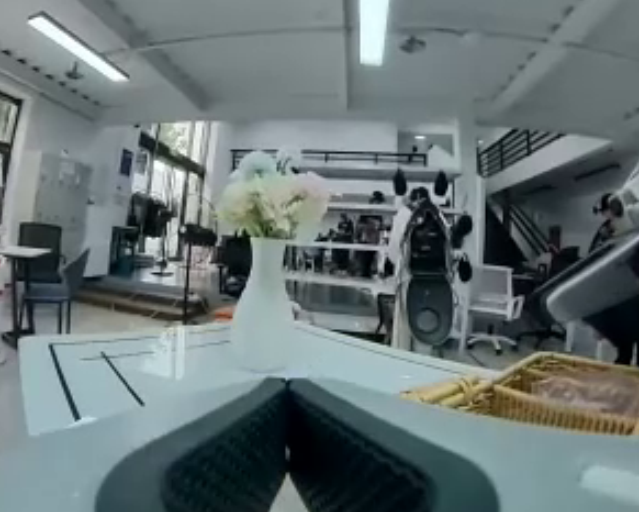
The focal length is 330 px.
Point column 157, row 27: less than 2 m from camera?
Answer: no
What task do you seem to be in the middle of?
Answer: Handling items on a table
What is the depth value of point column 587, row 229?
Answer: It's 4.74 m away.
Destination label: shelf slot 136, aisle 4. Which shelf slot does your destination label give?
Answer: The label gives shelf slot 136.
Say the depth of the spot near column 561, row 392.
Answer: Somewhere near 0.24 m.
Any idea how far the spot near column 561, row 392 is from point column 157, row 27?
Answer: 3.58 m
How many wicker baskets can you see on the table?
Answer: One
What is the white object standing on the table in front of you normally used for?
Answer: Holding flowers
